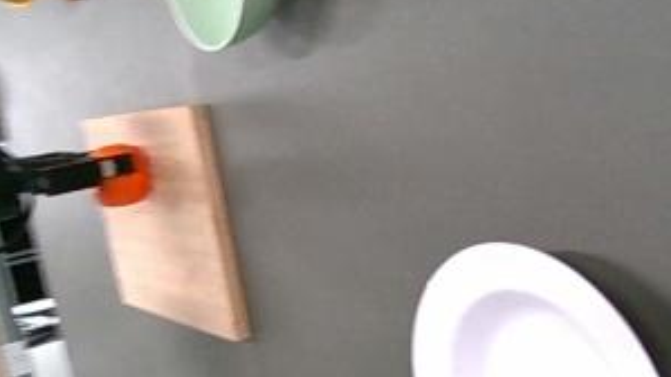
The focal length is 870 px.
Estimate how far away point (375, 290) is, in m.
0.68
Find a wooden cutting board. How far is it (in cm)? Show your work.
Position in the image: (169, 243)
Edges: (145, 113), (185, 323)
Span in pixels = sqrt((185 - 145)**2 + (323 - 113)**2) = 214 px
Physical span ~ 23.4 cm
Depth = focal length * physical span / span in pixels = 870 * 23.4 / 214 = 95.1 cm
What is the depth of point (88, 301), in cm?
130.1
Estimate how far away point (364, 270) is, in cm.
68.6
